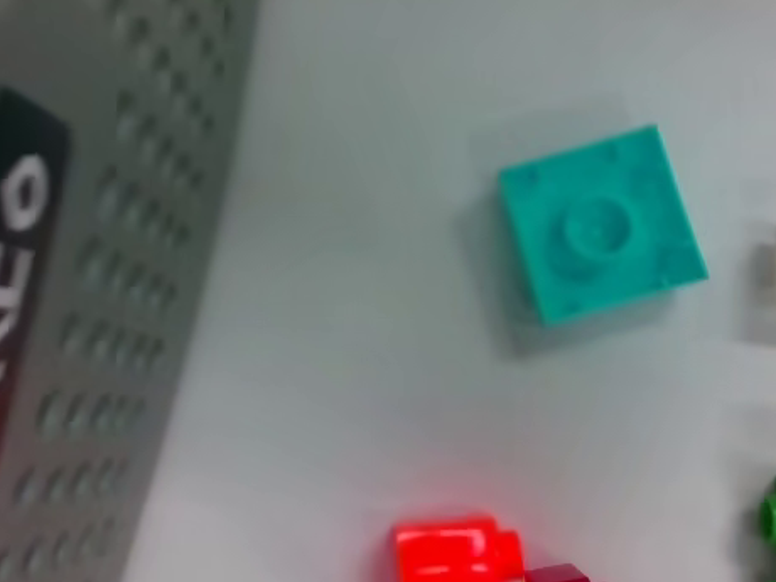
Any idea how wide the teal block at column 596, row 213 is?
1.2 inches
